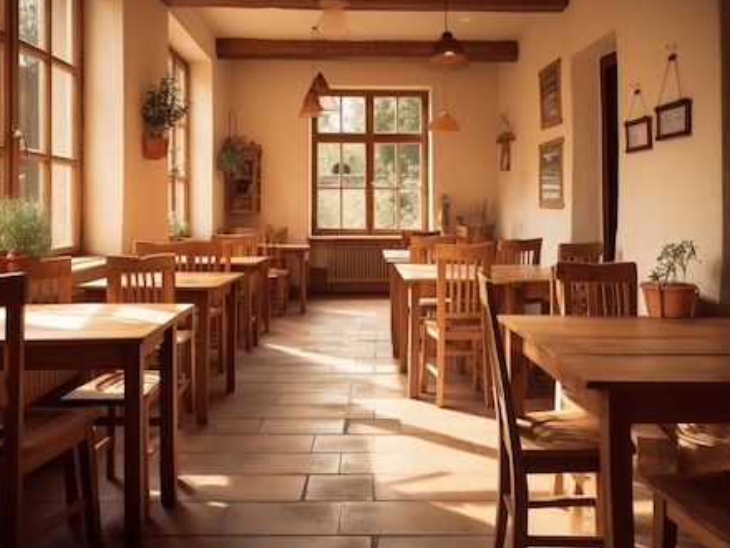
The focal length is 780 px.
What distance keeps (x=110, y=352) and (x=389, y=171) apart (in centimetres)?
850

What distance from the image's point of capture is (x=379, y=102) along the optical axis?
35.1 ft

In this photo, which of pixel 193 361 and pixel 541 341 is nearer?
pixel 541 341

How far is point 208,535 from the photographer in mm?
2685

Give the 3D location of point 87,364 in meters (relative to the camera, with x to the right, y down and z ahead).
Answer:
(-0.88, 0.28, 2.44)

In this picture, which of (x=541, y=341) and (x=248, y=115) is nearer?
(x=541, y=341)

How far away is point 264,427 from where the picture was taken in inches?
159

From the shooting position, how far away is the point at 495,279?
461 cm

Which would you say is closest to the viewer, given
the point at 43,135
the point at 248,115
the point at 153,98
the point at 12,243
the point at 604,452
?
the point at 604,452

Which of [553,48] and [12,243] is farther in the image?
[553,48]

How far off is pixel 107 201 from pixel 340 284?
17.3 feet

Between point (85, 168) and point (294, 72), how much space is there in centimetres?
523

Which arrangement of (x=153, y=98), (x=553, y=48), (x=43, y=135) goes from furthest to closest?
(x=553, y=48) → (x=153, y=98) → (x=43, y=135)

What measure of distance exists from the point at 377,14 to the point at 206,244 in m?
4.28

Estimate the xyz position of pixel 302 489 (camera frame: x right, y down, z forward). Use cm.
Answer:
(-25, 87, 312)

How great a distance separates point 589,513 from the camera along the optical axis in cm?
291

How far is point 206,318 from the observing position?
4.14 m

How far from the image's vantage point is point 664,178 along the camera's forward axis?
461 centimetres

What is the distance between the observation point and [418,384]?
4.91m

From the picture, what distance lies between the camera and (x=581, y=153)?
23.0 feet

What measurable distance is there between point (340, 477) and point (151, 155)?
381cm

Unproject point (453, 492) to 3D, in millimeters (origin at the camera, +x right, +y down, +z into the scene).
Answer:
(358, 880, 3126)

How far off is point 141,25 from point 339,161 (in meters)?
4.77
